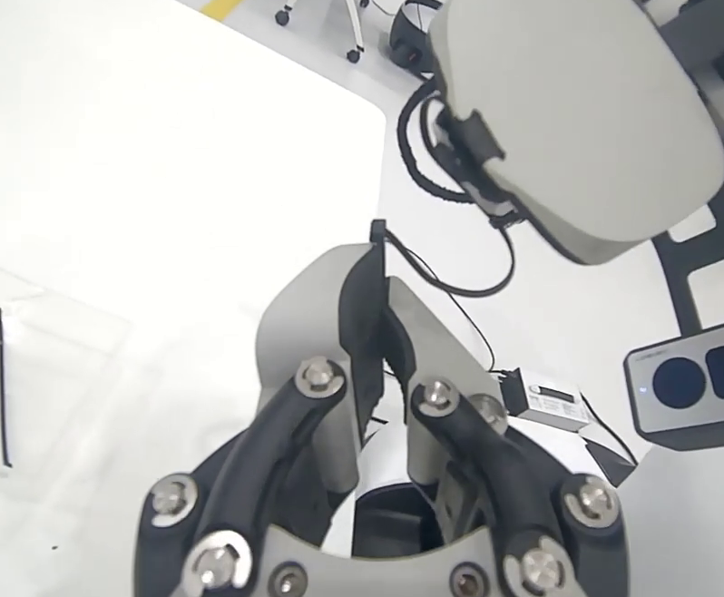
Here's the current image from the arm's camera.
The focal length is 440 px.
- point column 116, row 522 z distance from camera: 23.3 centimeters
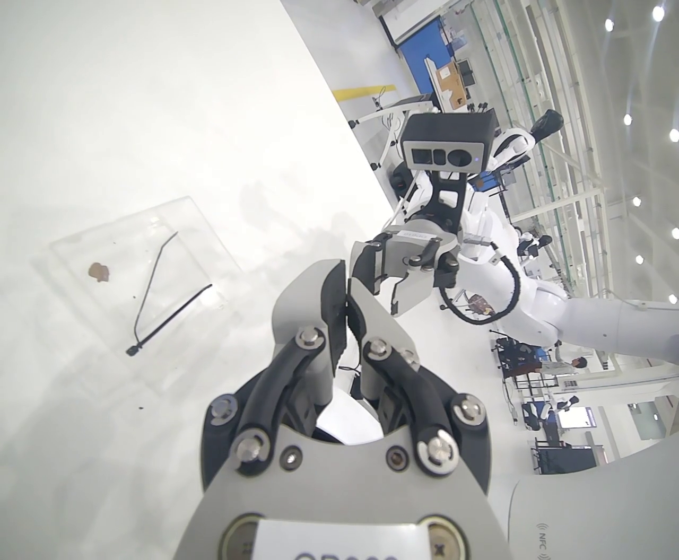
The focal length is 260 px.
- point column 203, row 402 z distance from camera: 19.9 centimeters
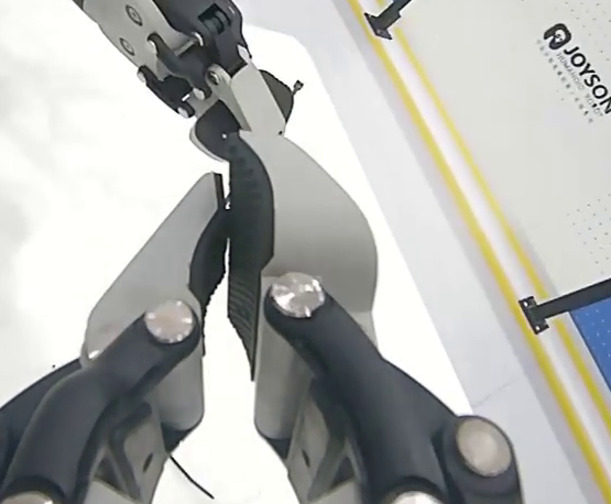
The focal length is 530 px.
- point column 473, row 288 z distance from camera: 189.8 centimeters
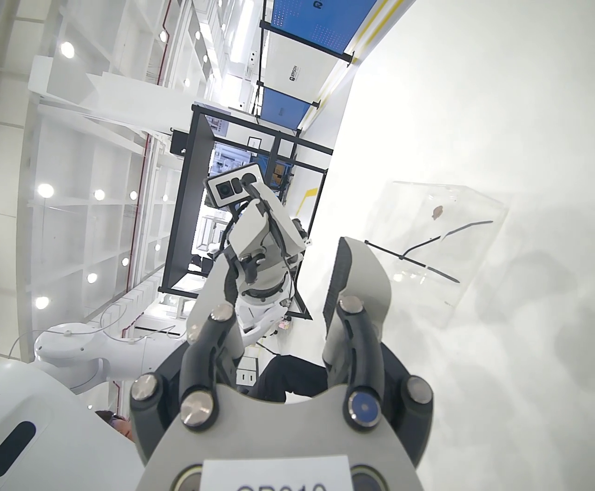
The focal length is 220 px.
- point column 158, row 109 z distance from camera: 221.6 centimeters
